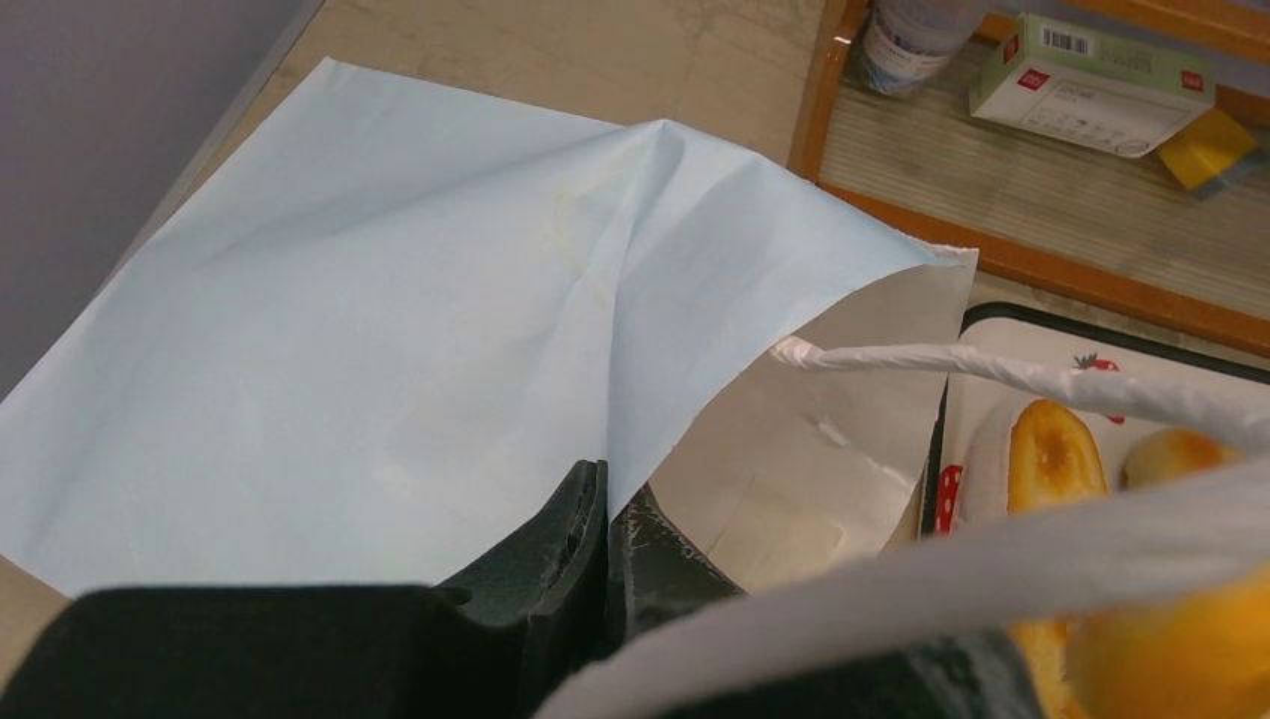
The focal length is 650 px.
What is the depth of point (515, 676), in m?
0.048
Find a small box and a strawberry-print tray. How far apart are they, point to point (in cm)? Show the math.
Small box: at (1100, 90), depth ≈ 36.5 cm
Strawberry-print tray: at (1011, 330), depth ≈ 37.9 cm
Gap across the image ≈ 14.3 cm
Depth gap = 37.9 − 36.5 = 1.4 cm
Distance = √(gap across the image² + depth gap²) = √(14.3² + 1.4²) = 14.4 cm
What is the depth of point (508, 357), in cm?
22.7
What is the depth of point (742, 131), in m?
0.407
